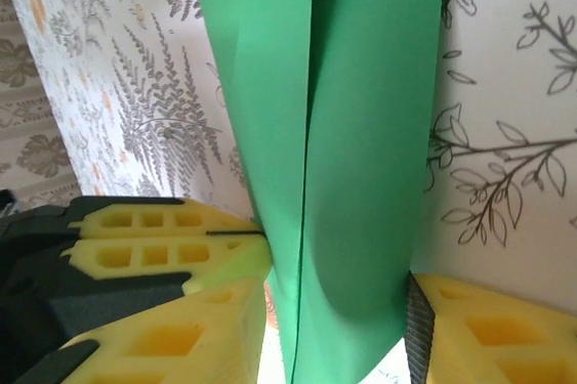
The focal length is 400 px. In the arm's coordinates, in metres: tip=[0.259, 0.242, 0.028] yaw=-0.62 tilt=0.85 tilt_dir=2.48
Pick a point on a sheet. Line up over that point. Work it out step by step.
Sheet: pixel (338, 48)
Where the gripper would land: (356, 278)
Offset right in the image ≈ -0.004 m
Offset up in the image ≈ 0.056 m
Image right, in the arm's axes = (cos(yaw), sin(yaw)) = (cos(-0.62), sin(-0.62)) = (0.814, -0.581)
Image up, in the arm's axes = (-sin(yaw), cos(yaw)) = (0.581, 0.814)
Move = offset right · image right + offset up · image up = -0.004 · (0.814, -0.581) + 0.056 · (0.581, 0.814) = (0.029, 0.048) m
Goal = tip + move = (0.259, 0.242) + (0.029, 0.048) = (0.288, 0.290) m
Distance to move = √(0.029² + 0.048²) = 0.056 m
Lined up already (within 0.02 m)? 0.056 ≥ 0.02, so no
